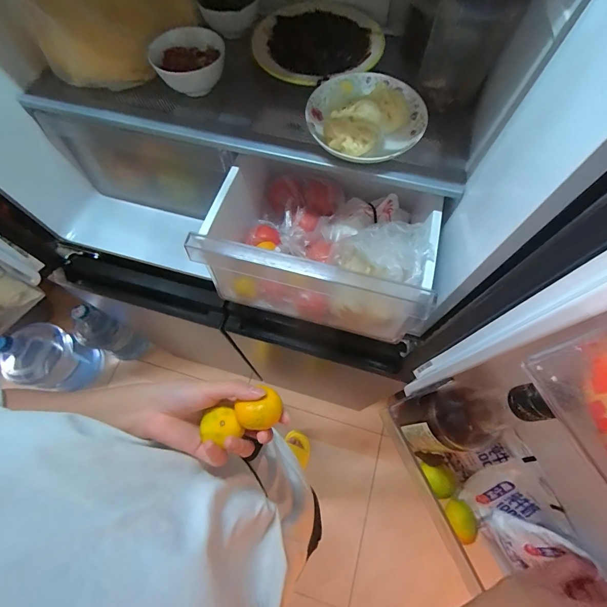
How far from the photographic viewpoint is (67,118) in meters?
0.545

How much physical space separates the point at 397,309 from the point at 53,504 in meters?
0.410

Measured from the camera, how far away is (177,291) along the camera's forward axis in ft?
2.336

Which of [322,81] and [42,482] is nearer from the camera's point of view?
[42,482]

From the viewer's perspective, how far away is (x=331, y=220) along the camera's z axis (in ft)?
1.892

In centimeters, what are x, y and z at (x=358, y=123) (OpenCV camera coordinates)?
(7.3, -23.8, 43.3)

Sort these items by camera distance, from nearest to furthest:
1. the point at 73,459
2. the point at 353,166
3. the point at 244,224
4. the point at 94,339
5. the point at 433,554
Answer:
1. the point at 73,459
2. the point at 353,166
3. the point at 244,224
4. the point at 433,554
5. the point at 94,339

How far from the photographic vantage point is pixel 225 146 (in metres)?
0.497

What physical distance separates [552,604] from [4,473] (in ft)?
1.567

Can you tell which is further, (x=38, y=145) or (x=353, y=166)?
(x=38, y=145)

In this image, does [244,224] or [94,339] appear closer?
[244,224]

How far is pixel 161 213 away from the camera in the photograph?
715 millimetres

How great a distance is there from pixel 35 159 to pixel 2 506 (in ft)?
2.145

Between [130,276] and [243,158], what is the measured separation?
39.0 cm

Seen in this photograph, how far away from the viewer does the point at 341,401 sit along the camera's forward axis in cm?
134.9

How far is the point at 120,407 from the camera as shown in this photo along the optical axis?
0.316 metres

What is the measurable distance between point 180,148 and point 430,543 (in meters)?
1.403

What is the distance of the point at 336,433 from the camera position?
1.350 metres

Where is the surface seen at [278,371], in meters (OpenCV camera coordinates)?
(-0.103, 0.281, 1.353)

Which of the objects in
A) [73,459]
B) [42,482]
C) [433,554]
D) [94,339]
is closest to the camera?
[42,482]

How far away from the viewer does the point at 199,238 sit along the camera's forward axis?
463 mm

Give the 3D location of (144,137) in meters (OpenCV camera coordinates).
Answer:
(-0.259, -0.270, 0.532)

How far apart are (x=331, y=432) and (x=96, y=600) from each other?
49.15 inches
